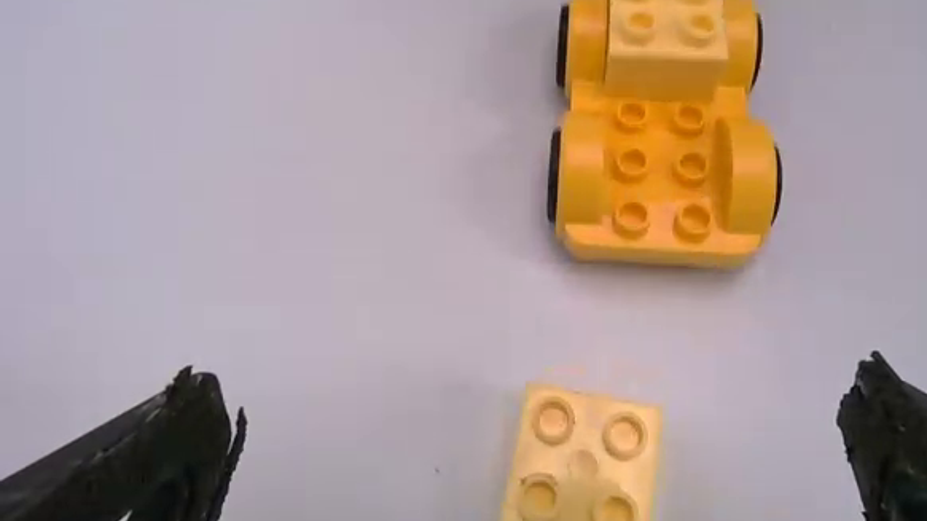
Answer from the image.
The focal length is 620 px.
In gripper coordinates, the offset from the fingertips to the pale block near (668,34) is 39 mm to the right, 35 mm up and 99 mm forward.
